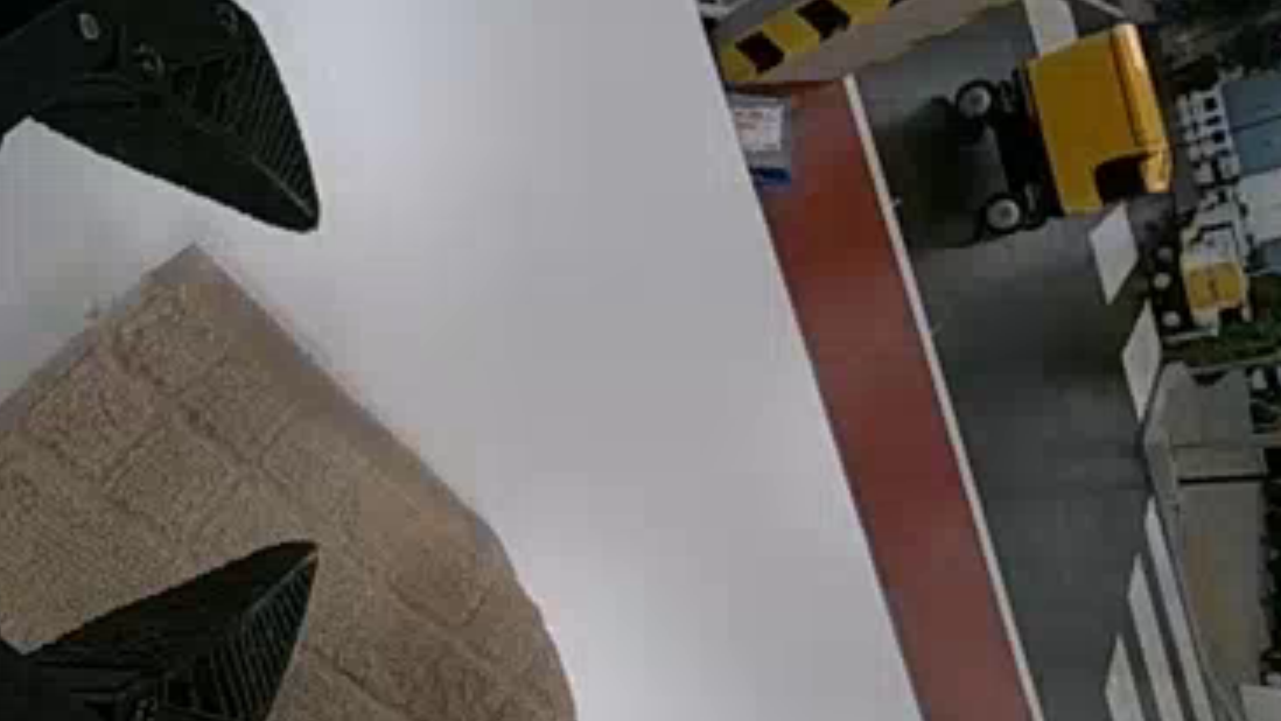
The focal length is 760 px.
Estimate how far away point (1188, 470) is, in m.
6.249
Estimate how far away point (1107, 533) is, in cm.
433.4
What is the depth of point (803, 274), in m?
2.228
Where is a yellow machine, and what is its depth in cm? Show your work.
Pixel: (1072, 117)
Edges: (1043, 58), (1084, 210)
Size in the image = √((1084 - 1043)² + (210 - 58)²) = 157 px
True size ≈ 69.3 cm
Depth = focal length · true size / size in the image = 760 · 69.3 / 157 = 335.5 cm
